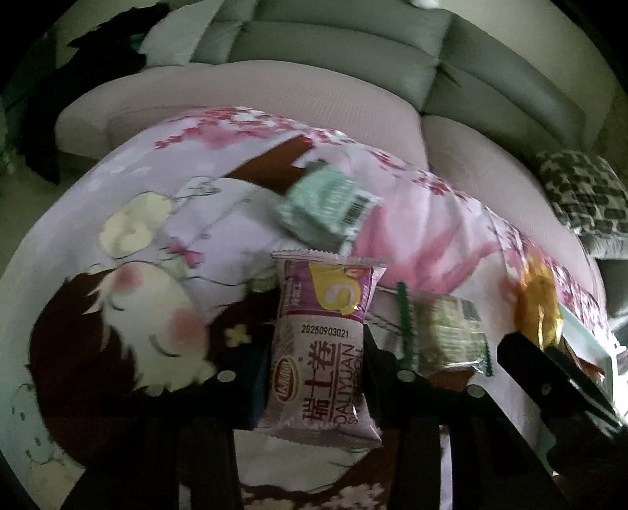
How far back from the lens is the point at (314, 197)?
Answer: 147 mm
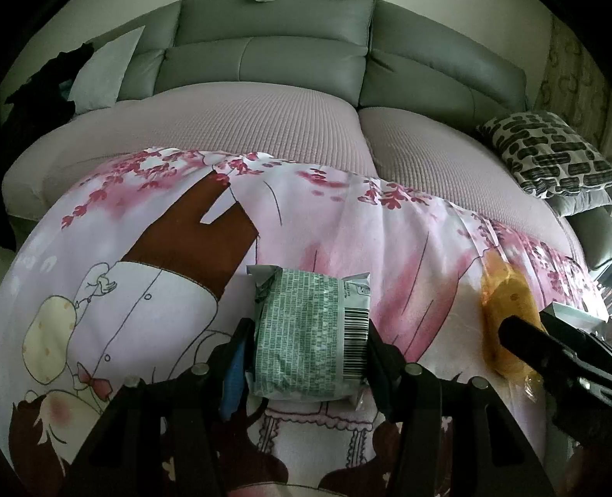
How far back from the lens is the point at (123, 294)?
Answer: 107 mm
